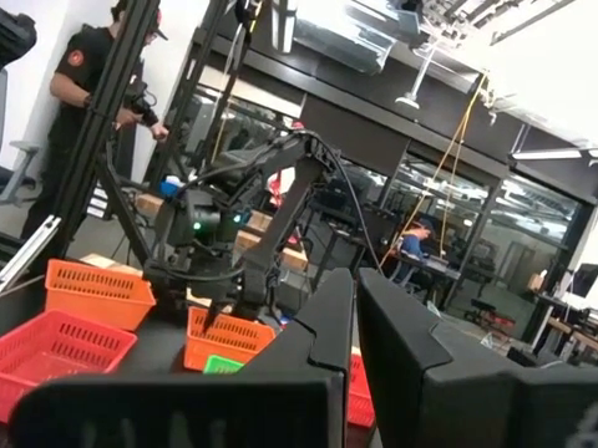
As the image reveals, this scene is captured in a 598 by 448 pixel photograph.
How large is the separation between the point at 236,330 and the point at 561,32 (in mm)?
3346

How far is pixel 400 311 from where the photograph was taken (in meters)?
0.078

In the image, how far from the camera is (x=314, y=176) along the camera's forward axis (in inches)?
30.33

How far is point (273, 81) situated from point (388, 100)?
117.7 cm

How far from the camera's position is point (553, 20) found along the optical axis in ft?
8.993

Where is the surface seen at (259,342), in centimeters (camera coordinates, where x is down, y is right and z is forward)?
(20.5, -6.7, 70.7)

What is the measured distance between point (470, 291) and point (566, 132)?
6.167 ft

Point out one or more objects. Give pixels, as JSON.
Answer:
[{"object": "person", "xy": [96, 87]}]

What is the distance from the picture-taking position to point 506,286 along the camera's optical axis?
410.6 cm

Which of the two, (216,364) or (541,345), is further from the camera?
(541,345)

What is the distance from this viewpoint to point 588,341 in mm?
2876

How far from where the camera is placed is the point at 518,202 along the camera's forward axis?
13.466 ft

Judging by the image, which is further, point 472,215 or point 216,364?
point 472,215

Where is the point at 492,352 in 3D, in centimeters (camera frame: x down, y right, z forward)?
(2.0, 3.0, 6.1)

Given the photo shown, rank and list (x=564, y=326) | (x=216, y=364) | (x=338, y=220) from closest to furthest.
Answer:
(x=216, y=364)
(x=564, y=326)
(x=338, y=220)

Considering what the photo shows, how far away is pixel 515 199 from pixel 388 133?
1507mm

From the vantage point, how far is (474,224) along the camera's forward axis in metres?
4.121

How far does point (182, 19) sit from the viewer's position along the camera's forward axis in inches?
130.59
